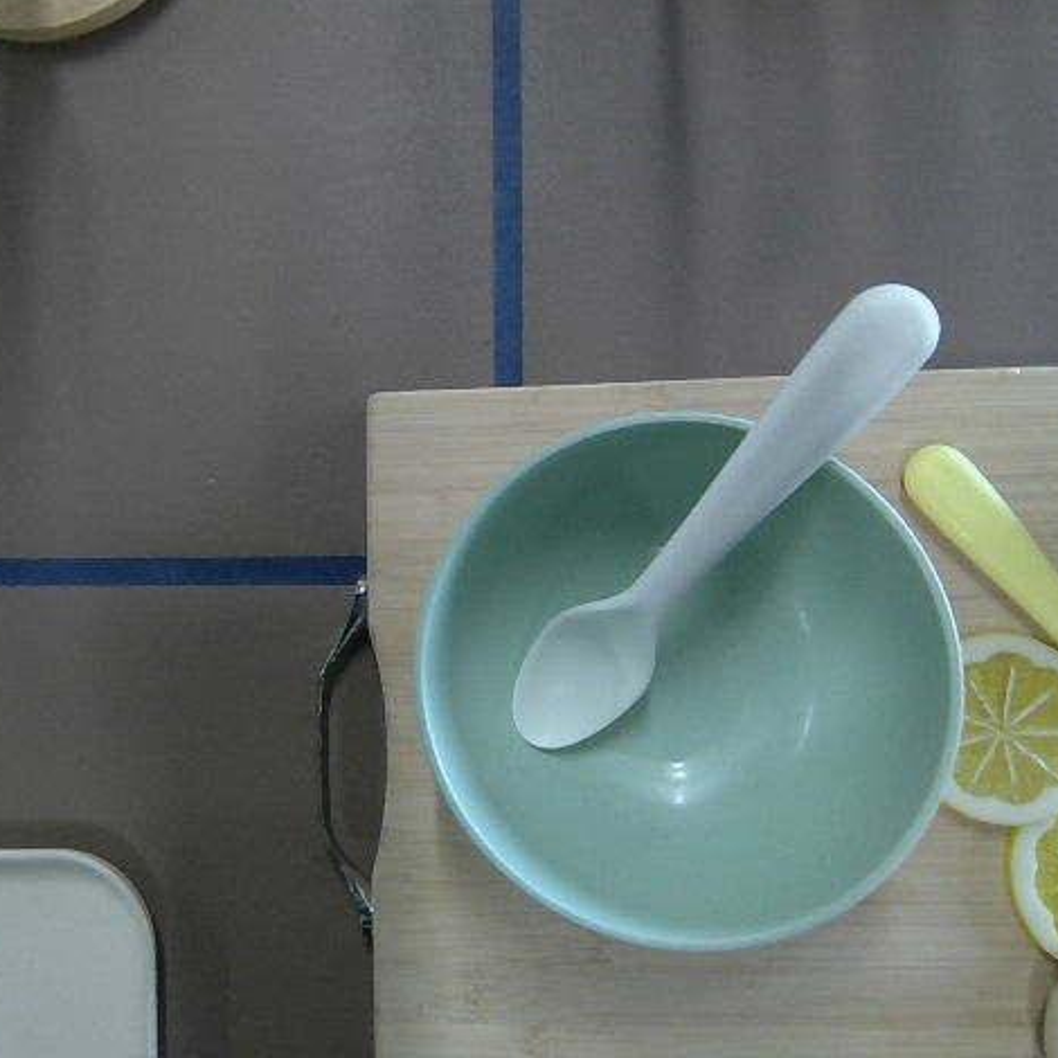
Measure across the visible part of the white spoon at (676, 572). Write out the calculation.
True size ≈ 15.9 cm
Opposite edges: (523, 735), (930, 302)
Size in the image = √((930 − 523)² + (735 − 302)²) = 594 px
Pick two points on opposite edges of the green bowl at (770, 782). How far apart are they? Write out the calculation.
True size ≈ 13.3 cm
Opposite edges: (691, 415), (691, 948)
Size in the image = 948 − 415 = 533 px
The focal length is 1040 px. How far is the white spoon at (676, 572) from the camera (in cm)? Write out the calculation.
Distance = focal length × true size / size in the image = 1040 × 15.9 / 594 = 27.8 cm
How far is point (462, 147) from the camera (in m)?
0.371
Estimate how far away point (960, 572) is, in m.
0.330
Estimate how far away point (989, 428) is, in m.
0.333
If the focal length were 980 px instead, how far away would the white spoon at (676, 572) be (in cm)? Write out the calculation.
Distance = focal length × true size / size in the image = 980 × 15.9 / 594 = 26.2 cm
